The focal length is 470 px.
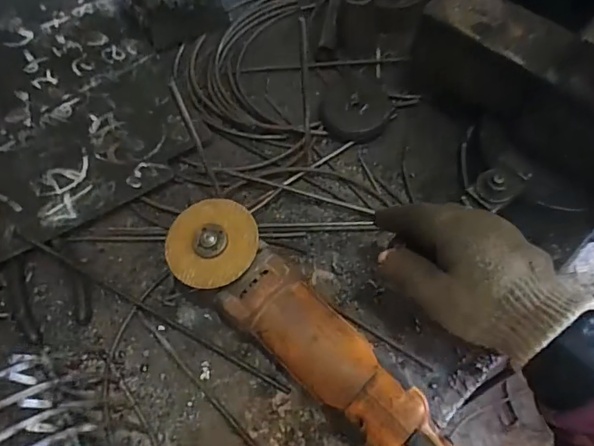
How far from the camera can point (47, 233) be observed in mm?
490

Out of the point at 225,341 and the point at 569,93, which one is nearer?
the point at 569,93

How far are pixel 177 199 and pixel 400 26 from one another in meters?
0.343

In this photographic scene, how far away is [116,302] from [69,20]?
396mm

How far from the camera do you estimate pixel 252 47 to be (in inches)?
24.08

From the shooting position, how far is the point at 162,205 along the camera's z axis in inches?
20.39

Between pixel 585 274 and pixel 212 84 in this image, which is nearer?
pixel 212 84

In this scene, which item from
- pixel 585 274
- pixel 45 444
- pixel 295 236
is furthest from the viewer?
pixel 585 274

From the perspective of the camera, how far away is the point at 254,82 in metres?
0.585

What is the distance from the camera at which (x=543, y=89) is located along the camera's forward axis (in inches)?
15.28

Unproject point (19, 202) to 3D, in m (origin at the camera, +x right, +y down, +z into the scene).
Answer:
(-0.285, -0.022, 0.506)

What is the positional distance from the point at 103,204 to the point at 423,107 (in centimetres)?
37.5

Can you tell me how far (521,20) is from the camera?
42.1 cm

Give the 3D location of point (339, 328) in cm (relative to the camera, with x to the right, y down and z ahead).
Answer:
(3.4, 8.5, 37.9)

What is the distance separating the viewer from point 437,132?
53.7 centimetres

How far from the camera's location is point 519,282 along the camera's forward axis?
29.6cm

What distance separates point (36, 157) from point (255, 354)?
1.080ft

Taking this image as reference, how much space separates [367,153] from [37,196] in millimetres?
354

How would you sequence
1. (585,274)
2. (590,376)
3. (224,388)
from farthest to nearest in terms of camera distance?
1. (585,274)
2. (224,388)
3. (590,376)

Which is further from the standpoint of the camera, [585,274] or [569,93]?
[585,274]

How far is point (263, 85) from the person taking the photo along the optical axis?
1.917 ft

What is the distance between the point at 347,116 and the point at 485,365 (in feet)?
0.970

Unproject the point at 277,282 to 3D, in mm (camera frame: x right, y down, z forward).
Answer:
(-16, 49, 392)
